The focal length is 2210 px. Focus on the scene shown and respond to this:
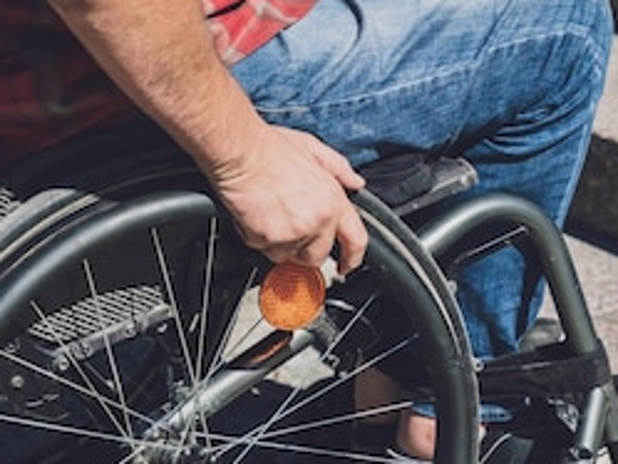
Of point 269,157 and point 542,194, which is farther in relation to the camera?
point 542,194

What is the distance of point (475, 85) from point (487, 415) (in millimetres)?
590

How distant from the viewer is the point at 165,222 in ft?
9.19

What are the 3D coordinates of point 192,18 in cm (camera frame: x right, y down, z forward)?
(-14, -26, 265)

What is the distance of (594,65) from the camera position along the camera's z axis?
3258mm

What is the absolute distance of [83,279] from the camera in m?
2.87

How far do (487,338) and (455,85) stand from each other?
0.49m

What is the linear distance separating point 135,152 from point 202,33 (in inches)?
9.3

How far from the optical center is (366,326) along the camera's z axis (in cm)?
327

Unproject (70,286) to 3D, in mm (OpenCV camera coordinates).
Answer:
(-309, 71, 2873)

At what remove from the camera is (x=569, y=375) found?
3.29 meters

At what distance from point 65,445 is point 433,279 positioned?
93 centimetres

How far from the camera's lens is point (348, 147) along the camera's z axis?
3107 mm

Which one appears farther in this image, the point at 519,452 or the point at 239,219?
the point at 519,452

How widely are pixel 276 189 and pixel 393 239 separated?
22cm

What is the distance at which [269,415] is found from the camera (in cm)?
380

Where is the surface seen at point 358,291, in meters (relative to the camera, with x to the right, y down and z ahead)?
(0.07, 0.08, 3.16)

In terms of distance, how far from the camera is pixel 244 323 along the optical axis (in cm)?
425

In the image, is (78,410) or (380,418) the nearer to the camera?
(78,410)

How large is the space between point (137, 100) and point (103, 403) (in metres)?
0.54

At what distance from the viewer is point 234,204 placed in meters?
2.79
